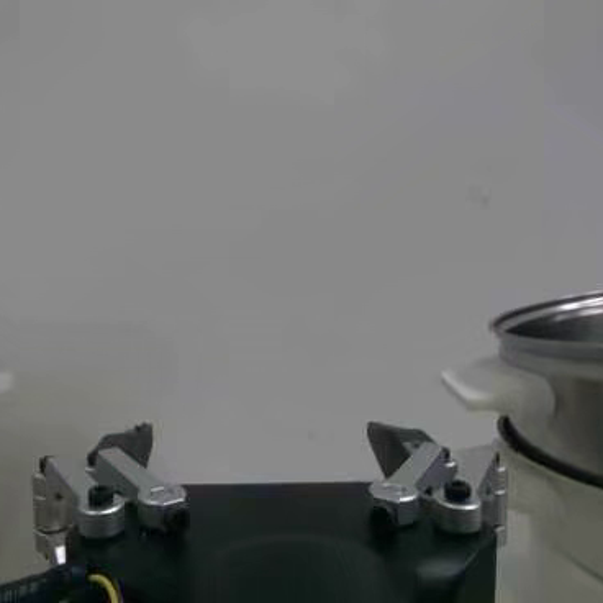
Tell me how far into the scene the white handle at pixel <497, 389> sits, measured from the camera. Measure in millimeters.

301

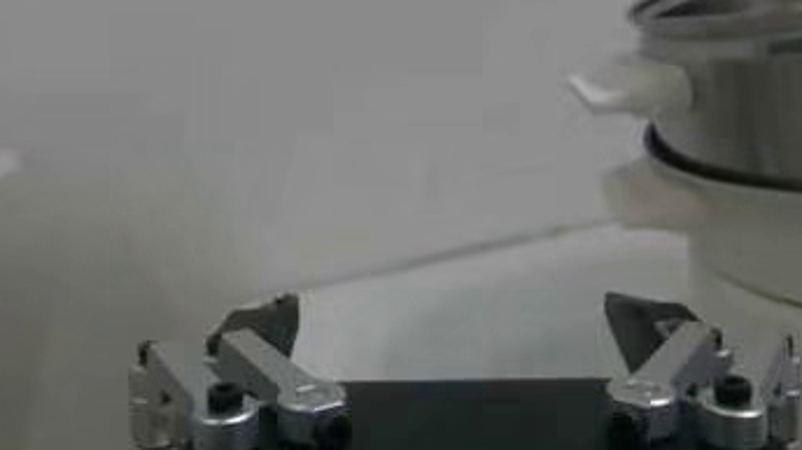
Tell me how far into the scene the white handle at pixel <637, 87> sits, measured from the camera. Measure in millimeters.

350

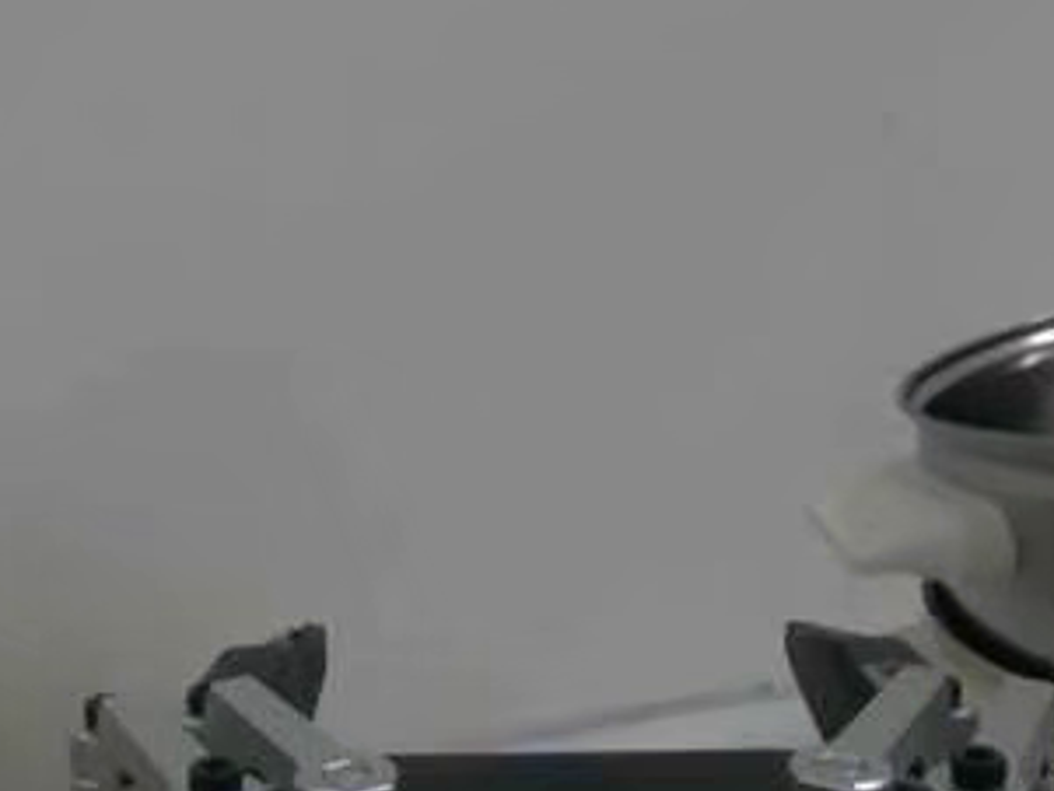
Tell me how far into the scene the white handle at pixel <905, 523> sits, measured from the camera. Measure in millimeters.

339

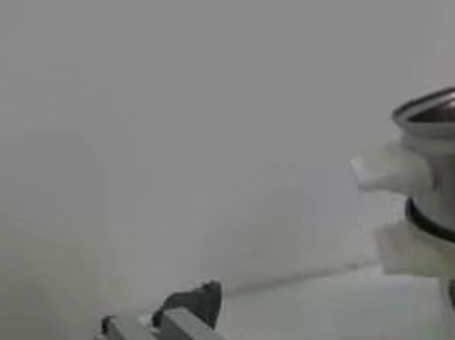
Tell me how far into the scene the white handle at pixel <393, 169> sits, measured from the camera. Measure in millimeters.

360

